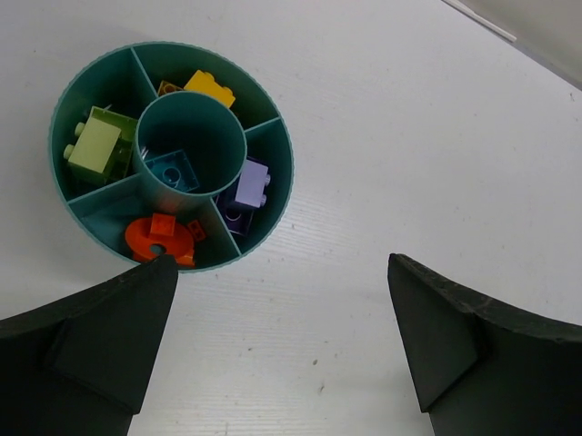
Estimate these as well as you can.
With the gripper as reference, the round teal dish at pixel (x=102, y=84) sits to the left.
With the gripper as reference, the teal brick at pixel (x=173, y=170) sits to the left.
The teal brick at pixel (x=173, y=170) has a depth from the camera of 265 mm.
